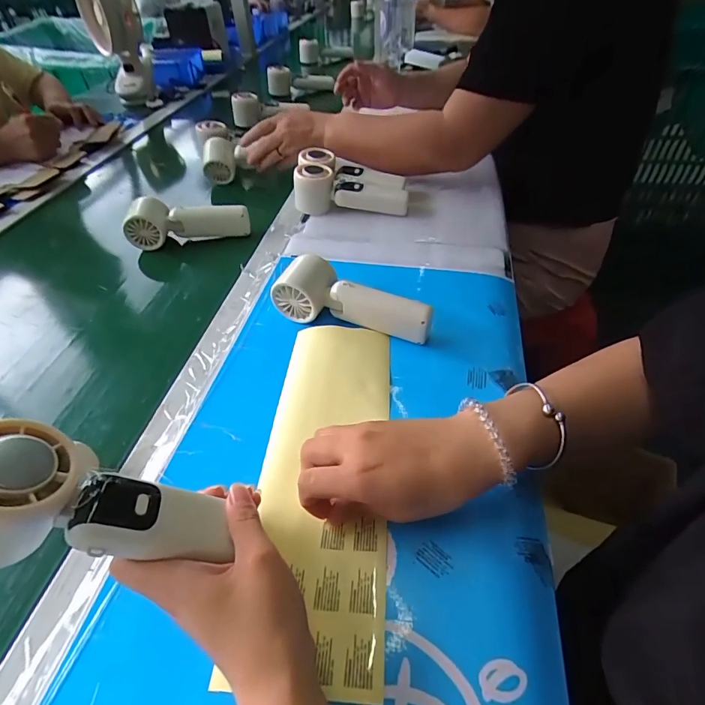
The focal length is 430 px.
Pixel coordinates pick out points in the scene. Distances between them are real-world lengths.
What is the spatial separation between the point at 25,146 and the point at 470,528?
0.997 meters

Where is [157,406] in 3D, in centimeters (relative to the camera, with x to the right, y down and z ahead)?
(-18.4, 5.1, 40.3)

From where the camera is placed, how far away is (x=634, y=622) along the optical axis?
236 millimetres

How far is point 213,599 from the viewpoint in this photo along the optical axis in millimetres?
218

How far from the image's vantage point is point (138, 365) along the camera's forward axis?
0.451m

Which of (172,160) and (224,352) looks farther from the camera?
(172,160)

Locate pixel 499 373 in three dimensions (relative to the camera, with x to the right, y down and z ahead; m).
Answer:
(0.140, 0.020, 0.405)

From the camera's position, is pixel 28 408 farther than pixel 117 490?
Yes

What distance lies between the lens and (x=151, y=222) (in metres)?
0.578

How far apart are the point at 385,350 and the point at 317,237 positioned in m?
0.232

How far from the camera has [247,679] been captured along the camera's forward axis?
20.5cm

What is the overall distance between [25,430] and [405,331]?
1.015ft

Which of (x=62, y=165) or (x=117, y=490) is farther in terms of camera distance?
(x=62, y=165)

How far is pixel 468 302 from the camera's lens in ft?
1.593

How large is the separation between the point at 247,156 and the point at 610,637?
2.448ft

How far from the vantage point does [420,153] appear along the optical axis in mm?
680

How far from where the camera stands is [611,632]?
0.250 meters

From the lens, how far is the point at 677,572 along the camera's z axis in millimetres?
233

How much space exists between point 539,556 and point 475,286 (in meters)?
0.303

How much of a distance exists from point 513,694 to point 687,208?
4.856ft

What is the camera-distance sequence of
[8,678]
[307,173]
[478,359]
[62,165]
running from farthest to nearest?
[62,165] → [307,173] → [478,359] → [8,678]

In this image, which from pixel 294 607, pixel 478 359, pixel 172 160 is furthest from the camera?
pixel 172 160

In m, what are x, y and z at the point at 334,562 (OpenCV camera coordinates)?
(-0.012, 0.142, 0.289)
